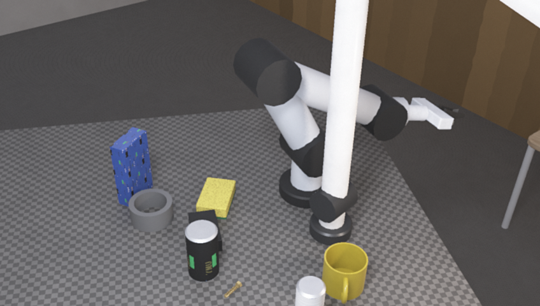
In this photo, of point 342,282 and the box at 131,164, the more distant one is the box at 131,164.
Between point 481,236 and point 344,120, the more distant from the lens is point 481,236.
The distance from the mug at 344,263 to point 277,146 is 0.48 metres.
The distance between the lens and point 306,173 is 1.37 metres.
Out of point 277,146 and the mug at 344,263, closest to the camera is the mug at 344,263.
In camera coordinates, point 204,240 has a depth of 1.17 metres.
